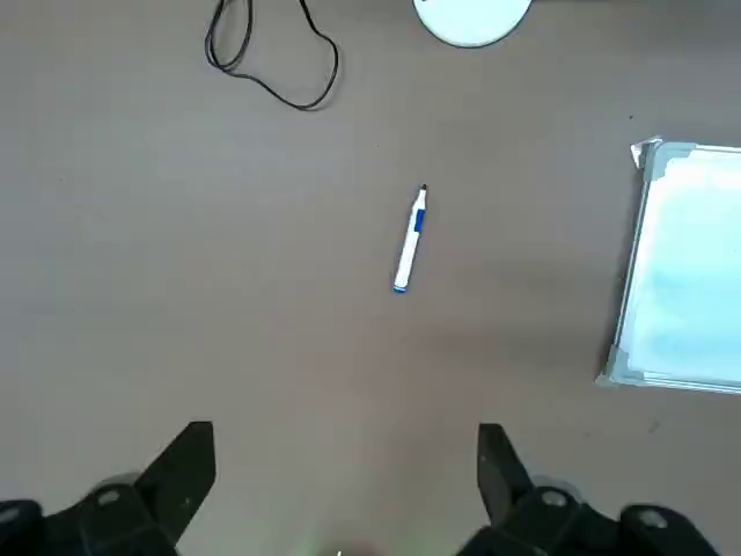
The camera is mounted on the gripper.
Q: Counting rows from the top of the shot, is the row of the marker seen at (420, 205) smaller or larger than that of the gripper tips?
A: smaller
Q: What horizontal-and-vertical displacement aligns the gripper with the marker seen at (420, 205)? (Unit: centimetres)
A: right 6.0 cm, up 9.6 cm
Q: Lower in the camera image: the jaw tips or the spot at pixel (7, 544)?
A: the spot at pixel (7, 544)
